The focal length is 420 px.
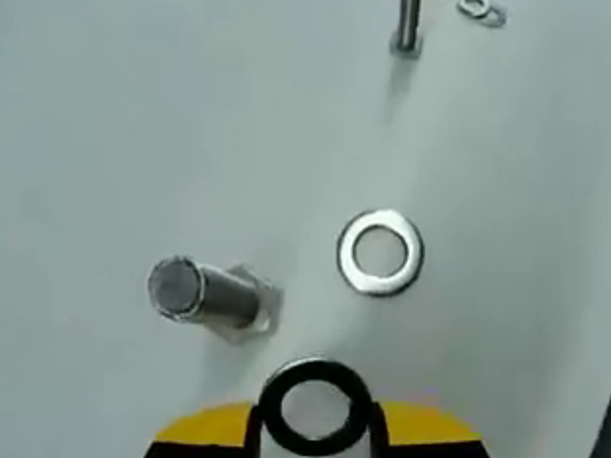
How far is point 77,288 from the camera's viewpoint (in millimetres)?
193

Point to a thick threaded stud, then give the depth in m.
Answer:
(206, 294), 0.118 m

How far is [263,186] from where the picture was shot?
0.629ft

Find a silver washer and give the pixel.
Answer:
(378, 255)

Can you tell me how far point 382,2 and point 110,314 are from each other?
8.84 inches

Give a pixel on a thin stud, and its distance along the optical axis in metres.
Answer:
(412, 2), 0.162 metres

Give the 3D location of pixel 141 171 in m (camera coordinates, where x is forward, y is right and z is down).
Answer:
(0.204, -0.086, -0.030)

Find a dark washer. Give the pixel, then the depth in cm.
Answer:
[314, 406], 16.3 cm

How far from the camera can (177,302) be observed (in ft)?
0.37

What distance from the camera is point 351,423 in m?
0.12

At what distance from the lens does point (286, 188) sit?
7.47 inches

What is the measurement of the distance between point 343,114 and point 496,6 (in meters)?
0.12

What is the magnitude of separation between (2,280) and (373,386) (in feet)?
0.71

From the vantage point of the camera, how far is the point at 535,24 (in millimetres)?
195

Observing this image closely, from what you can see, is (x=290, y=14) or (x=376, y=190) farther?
(x=290, y=14)

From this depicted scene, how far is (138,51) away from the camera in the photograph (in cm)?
22.9

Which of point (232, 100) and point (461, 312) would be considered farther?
point (232, 100)

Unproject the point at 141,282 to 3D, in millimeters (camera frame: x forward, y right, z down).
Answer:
(188, -79, 26)

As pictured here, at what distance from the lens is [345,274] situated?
0.573 feet

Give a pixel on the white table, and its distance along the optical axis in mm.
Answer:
[104, 77], 228 mm

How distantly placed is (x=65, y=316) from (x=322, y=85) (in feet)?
0.59

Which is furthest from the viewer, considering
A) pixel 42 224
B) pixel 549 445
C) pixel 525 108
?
pixel 42 224
